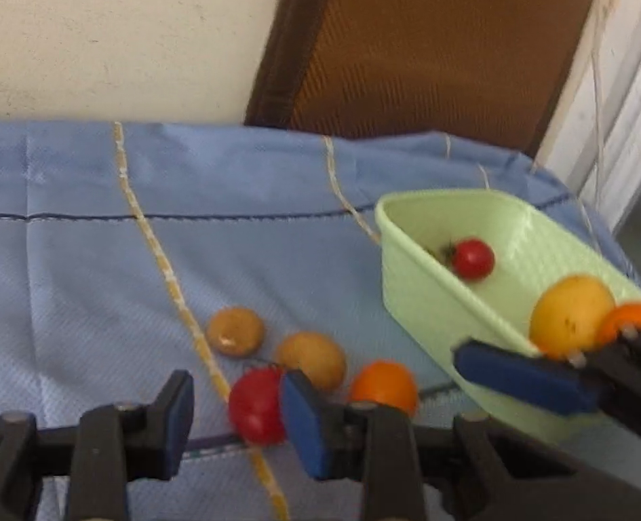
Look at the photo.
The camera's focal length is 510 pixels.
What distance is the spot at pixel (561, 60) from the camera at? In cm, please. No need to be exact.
It's roughly 50 cm from the lens.
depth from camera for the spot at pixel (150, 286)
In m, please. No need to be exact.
About 0.24 m.
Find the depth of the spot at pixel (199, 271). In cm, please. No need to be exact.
The spot at pixel (199, 271) sits about 26 cm away.
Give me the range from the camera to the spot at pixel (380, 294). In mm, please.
Depth: 299 mm.
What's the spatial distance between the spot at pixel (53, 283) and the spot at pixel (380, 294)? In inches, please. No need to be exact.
roughly 7 in
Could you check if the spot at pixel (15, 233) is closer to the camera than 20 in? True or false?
true
